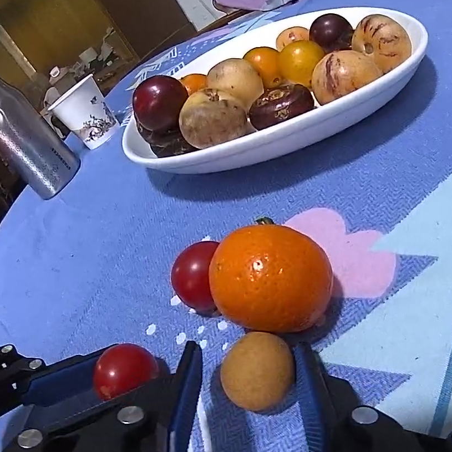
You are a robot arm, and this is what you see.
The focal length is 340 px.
Question: In a selfie-style mirrored version of this photo, is the paper cup at column 84, row 112 on the left side?
1: no 2: yes
Answer: 1: no

Question: If the photo were cut vertically halfway between the small tan fruit at column 257, row 371 and the paper cup at column 84, row 112, would the small tan fruit at column 257, row 371 be on the left or right piece?
1: right 2: left
Answer: 1: right

Question: To drag a cursor across this photo from the silver bottle at column 17, row 131 to the small tan fruit at column 257, row 371, which way would you move the mouse, right or left?
1: left 2: right
Answer: 2: right

Question: Were the two exactly the same model, which would appear bigger in this gripper's view, the paper cup at column 84, row 112 or the small tan fruit at column 257, row 371?
1: the paper cup 2: the small tan fruit
Answer: 2: the small tan fruit

Question: Treating the image as a 2D array with row 0 at the bottom, is the silver bottle at column 17, row 131 in a higher-numbered row than the red tomato at column 194, row 275?
1: yes 2: no
Answer: 1: yes

